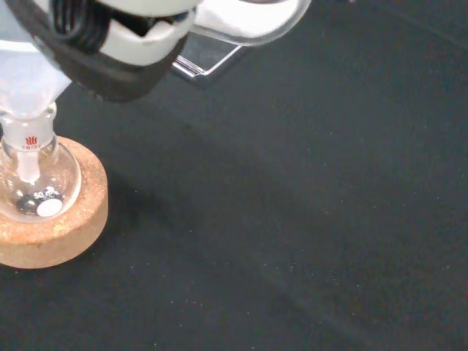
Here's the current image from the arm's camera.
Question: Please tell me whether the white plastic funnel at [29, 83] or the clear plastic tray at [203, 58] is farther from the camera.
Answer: the clear plastic tray

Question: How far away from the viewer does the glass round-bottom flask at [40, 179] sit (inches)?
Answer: approximately 9.1 in

